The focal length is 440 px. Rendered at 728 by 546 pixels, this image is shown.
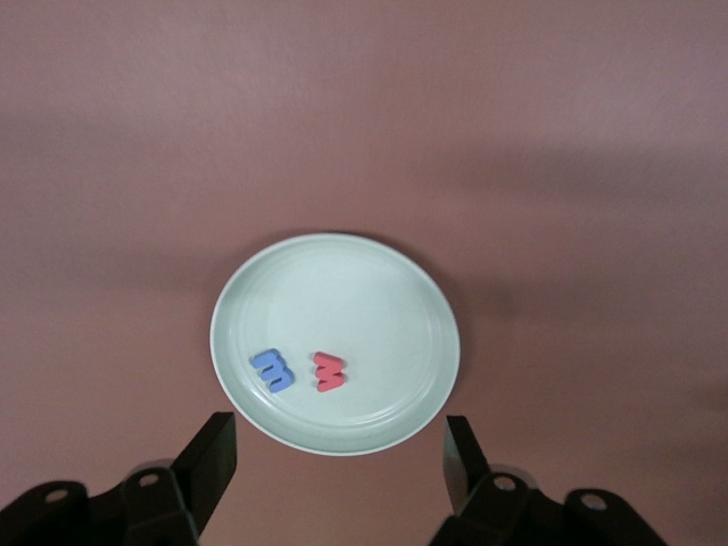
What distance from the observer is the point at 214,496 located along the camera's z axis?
13.5 centimetres

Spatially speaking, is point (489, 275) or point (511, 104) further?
point (489, 275)

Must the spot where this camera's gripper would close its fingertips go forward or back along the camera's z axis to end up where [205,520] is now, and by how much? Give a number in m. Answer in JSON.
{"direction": "back", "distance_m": 0.038}

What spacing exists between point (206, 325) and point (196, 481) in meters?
0.27

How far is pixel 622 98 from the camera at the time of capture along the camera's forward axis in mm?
303

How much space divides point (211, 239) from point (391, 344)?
17.0cm

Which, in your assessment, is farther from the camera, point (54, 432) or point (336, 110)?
point (54, 432)

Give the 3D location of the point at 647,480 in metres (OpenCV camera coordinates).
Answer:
(0.264, 0.191, 0.411)

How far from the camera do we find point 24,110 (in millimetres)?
324

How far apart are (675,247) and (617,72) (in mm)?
140

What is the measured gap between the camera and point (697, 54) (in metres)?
0.29

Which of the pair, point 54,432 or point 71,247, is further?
point 54,432

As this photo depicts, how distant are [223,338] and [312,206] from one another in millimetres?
131

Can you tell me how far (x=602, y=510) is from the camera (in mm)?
97

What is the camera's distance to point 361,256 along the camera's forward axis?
1.122 ft

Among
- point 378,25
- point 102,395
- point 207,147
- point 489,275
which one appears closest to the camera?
point 378,25

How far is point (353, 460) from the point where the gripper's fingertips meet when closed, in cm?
27.9

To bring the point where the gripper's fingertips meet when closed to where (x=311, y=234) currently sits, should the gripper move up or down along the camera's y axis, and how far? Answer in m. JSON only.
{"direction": "up", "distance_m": 0.096}

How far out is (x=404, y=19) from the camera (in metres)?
0.29

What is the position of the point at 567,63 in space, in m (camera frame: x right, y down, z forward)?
(0.136, -0.146, 0.297)

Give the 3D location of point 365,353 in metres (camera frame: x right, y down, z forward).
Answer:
(-0.002, 0.064, 0.374)

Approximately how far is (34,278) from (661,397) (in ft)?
1.80

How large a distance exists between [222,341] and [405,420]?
0.17m

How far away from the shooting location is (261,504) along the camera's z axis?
1.457 feet

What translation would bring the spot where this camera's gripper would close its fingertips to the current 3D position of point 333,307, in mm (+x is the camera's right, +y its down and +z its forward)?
(-17, -38, 197)

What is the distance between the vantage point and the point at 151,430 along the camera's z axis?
0.42m

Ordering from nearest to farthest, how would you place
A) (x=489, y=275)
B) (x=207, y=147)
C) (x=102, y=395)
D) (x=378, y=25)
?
(x=378, y=25) → (x=207, y=147) → (x=489, y=275) → (x=102, y=395)
